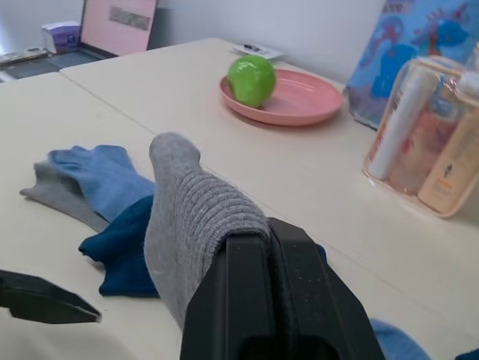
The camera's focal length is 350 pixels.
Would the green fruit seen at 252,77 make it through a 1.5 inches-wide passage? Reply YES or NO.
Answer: NO
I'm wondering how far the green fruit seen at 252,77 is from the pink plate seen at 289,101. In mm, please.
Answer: 92
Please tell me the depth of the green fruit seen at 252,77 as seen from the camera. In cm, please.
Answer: 50.9
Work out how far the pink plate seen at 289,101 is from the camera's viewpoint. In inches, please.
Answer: 22.5
